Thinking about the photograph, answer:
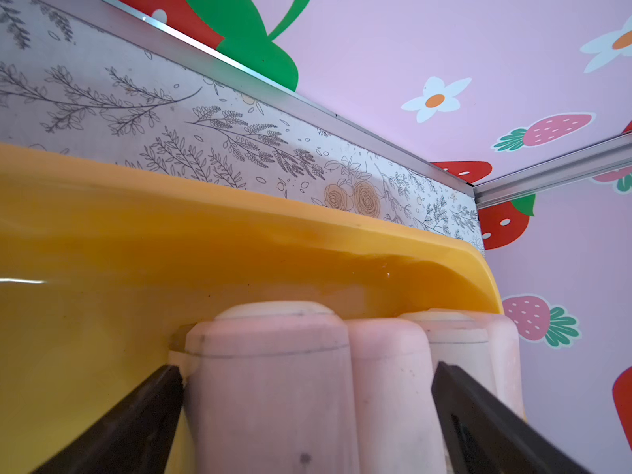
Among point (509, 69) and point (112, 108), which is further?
point (509, 69)

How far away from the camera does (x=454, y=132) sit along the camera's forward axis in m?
0.337

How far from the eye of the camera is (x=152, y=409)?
0.079m

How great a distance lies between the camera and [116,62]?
0.482 feet

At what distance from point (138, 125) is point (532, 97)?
14.56 inches

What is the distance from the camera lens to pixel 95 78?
13.9 centimetres

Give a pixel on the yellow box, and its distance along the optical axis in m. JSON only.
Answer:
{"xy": [96, 246], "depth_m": 0.104}

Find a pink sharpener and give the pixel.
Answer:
(273,390)

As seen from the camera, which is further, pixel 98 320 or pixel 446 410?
pixel 98 320

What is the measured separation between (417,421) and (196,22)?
26.2cm

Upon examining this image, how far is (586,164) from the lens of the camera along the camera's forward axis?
39.5 centimetres

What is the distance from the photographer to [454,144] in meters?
0.362

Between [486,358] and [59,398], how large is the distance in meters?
0.203

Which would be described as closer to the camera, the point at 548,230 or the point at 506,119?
the point at 506,119

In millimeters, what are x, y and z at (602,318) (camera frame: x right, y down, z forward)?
(389, 104, 380)

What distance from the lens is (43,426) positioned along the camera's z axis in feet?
0.338

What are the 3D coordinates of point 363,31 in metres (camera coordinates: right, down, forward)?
(0.036, -0.150, 0.206)

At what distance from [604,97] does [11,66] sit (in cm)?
49.5

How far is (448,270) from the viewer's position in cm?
23.5
